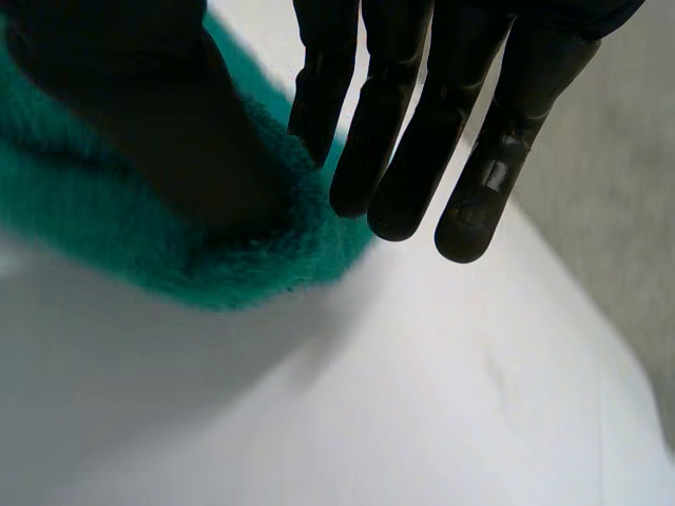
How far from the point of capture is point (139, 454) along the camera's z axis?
120 millimetres

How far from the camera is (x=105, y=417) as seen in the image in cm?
11.9

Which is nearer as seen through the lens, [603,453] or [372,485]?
[372,485]

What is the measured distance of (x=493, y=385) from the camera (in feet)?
0.885

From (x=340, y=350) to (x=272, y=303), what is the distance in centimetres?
4.0

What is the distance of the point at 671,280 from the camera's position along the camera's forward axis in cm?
53.5

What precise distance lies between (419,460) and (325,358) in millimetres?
64

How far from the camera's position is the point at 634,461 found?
0.360 m

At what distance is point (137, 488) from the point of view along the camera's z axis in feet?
0.377

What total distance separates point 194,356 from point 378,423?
8.9 centimetres

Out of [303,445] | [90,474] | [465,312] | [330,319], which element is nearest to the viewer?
[90,474]

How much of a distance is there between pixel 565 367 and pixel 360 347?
26.6 centimetres

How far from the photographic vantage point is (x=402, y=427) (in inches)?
7.64

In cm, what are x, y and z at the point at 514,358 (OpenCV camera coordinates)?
(13.5, 8.2, 31.0)

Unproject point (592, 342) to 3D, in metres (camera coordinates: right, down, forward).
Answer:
(0.299, 0.107, 0.477)

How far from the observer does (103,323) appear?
0.437 feet

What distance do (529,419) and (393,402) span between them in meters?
0.134

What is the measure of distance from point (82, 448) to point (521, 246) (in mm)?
491

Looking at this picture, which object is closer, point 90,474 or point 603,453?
point 90,474

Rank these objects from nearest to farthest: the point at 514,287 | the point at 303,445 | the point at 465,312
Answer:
the point at 303,445 → the point at 465,312 → the point at 514,287

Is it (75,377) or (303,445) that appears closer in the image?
(75,377)

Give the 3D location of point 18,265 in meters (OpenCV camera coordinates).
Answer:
(-0.097, 0.005, 0.126)

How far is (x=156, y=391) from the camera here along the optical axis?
0.132 m
